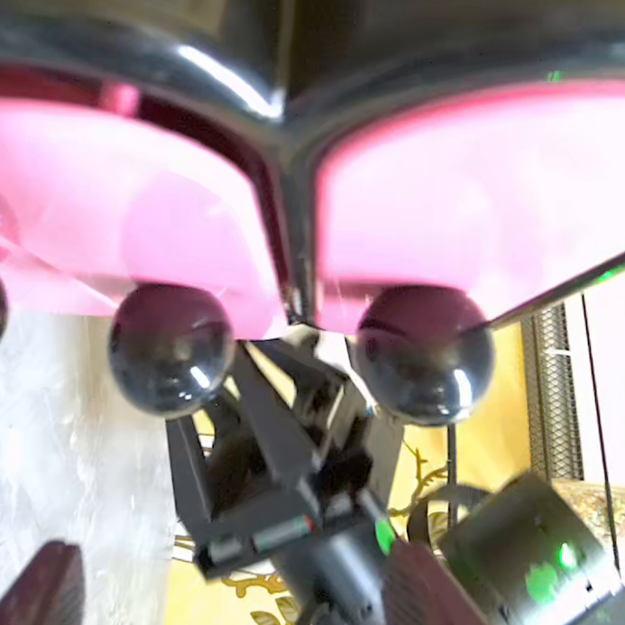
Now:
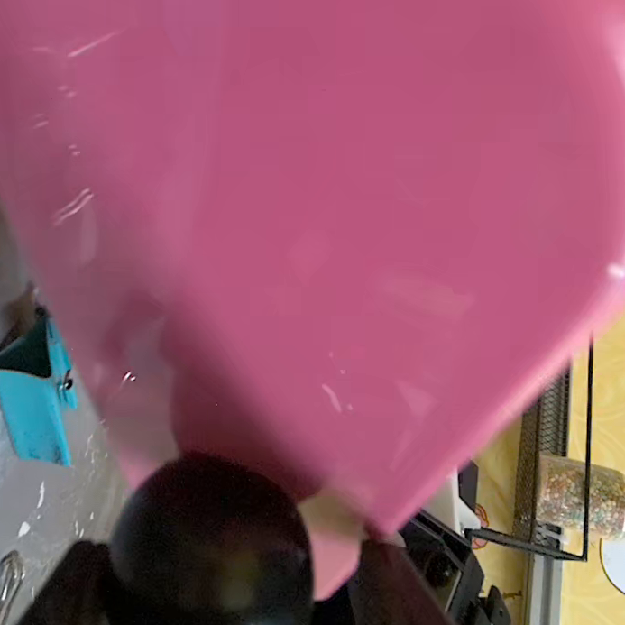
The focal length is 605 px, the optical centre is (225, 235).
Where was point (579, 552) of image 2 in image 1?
hidden
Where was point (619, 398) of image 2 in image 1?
out of view
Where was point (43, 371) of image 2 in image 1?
out of view
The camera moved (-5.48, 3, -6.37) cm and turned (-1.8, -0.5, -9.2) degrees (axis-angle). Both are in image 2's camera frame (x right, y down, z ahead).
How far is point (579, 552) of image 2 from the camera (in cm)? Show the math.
Same point in image 1: hidden, so can't triangulate
Depth by eye: about 58.8 cm
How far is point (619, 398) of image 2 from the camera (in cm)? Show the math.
Same point in image 1: out of view, so can't triangulate
Depth by eye: about 74.8 cm
